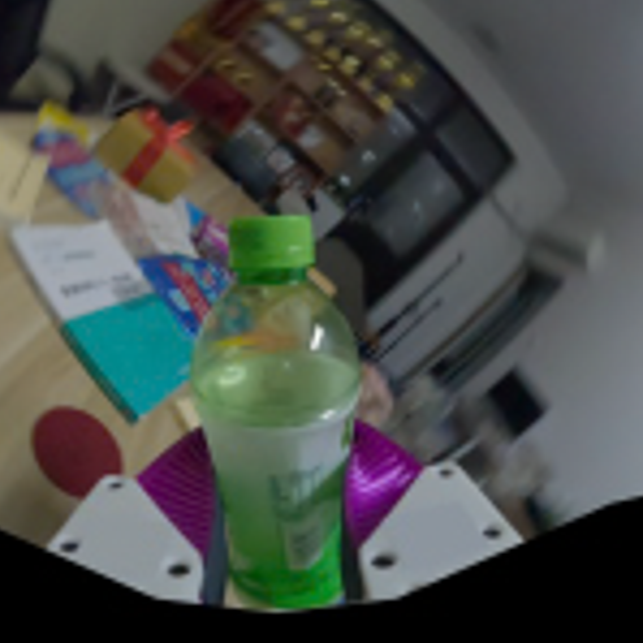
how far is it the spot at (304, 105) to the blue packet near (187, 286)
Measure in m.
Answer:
2.66 metres
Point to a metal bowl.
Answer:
No metal bowl in view, so I can't say.
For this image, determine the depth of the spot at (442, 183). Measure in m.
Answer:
3.21 metres
